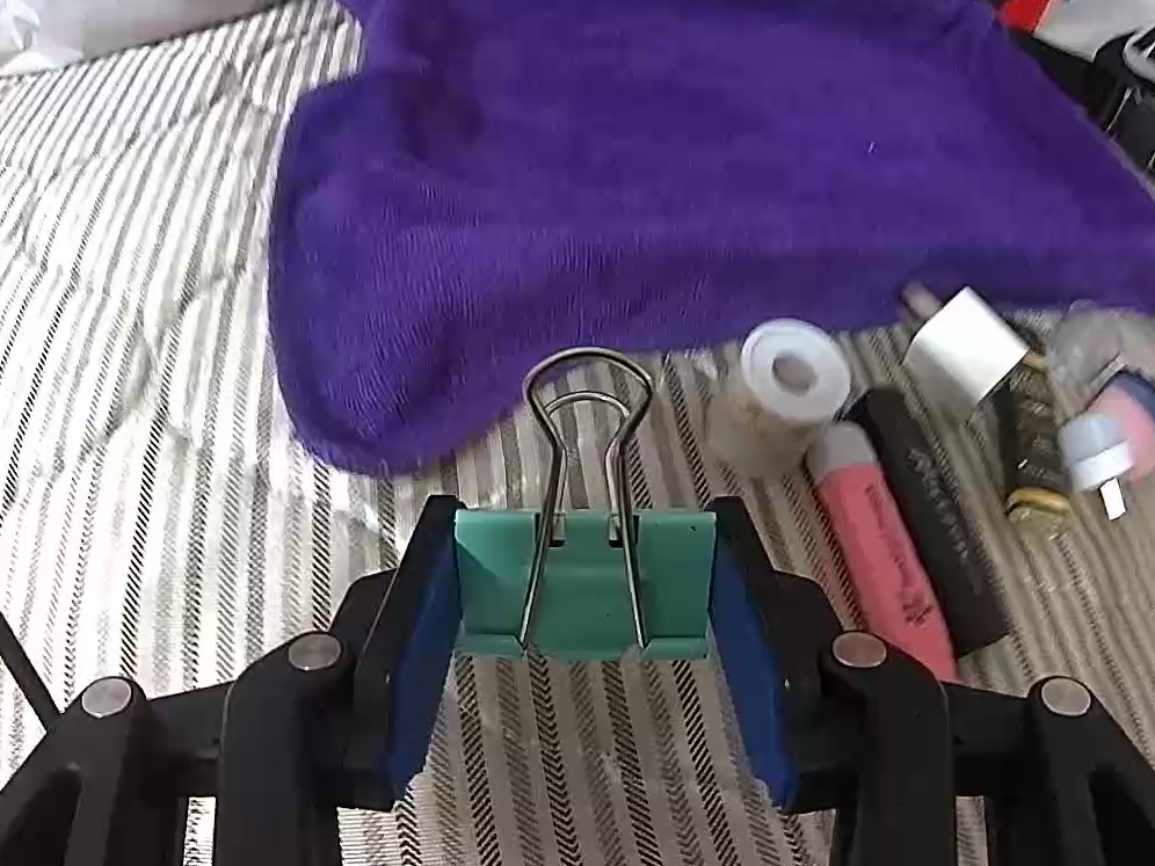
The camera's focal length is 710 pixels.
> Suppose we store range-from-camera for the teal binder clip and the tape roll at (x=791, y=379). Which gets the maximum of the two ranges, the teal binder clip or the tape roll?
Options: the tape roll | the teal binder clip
the tape roll
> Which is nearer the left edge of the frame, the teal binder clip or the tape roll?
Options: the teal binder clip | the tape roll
the teal binder clip
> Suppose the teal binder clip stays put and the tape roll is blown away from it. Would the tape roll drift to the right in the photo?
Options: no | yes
yes
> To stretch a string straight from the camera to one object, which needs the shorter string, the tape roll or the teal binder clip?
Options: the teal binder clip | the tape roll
the teal binder clip
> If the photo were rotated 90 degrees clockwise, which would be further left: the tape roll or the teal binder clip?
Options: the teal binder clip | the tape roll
the teal binder clip
